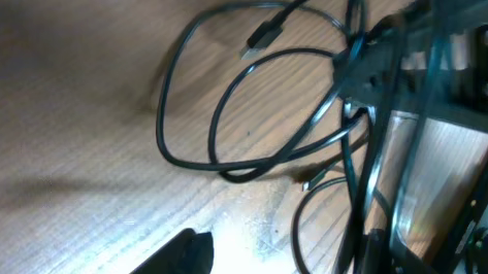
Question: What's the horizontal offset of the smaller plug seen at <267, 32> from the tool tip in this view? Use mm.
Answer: Close to 13 millimeters left.

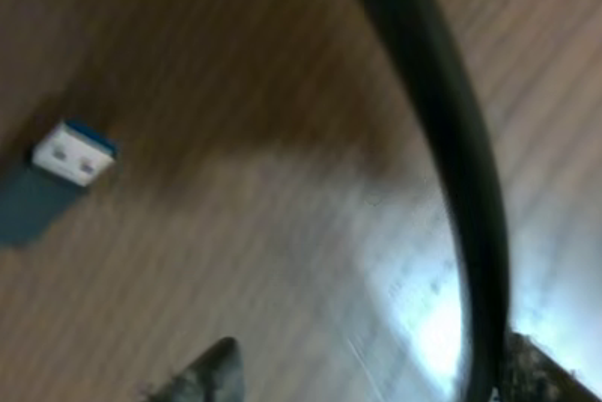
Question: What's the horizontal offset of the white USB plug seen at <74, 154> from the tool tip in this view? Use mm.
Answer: Close to 68 millimeters left.

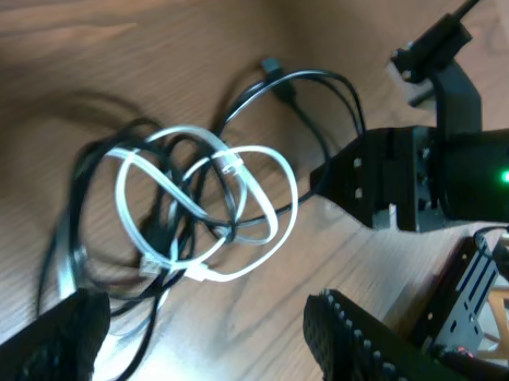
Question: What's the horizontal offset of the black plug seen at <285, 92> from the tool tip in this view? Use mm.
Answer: Close to 69 millimeters right.

